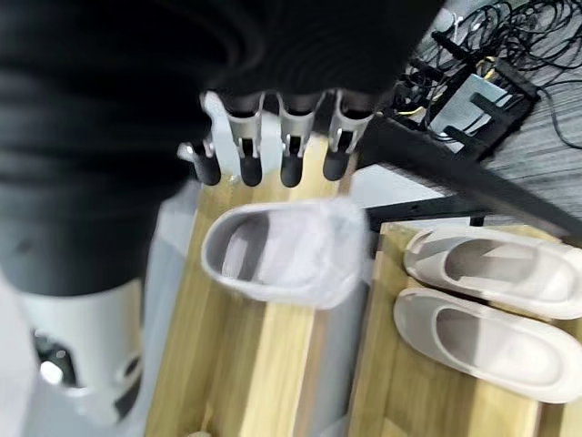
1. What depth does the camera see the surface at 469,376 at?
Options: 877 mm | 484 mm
484 mm
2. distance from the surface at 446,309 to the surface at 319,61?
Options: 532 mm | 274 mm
532 mm
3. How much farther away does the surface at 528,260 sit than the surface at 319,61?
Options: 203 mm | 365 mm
365 mm
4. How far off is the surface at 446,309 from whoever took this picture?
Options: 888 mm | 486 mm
486 mm
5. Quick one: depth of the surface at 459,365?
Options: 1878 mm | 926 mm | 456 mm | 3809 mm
456 mm
